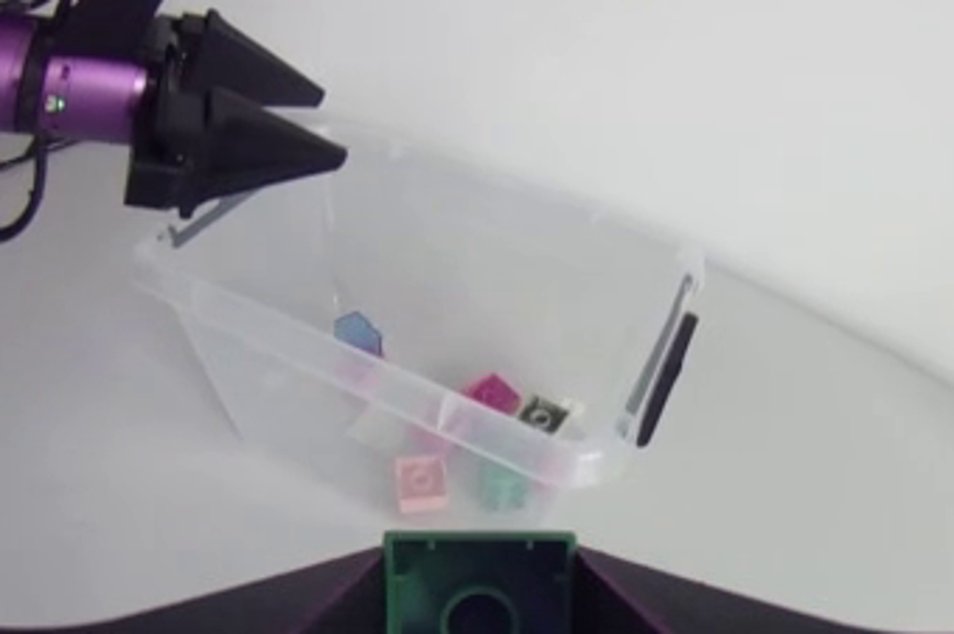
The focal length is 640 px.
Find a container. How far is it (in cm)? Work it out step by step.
Location: (503, 281)
Edges: (344, 488), (457, 162)
Size in the image = sqrt((457 - 344)^2 + (488 - 162)^2) = 345 px
Actual size ≈ 22.0 cm
Depth = focal length * actual size / size in the image = 640 * 22.0 / 345 = 40.8 cm
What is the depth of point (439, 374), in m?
0.501
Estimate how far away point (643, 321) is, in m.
0.374
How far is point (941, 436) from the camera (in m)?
0.504
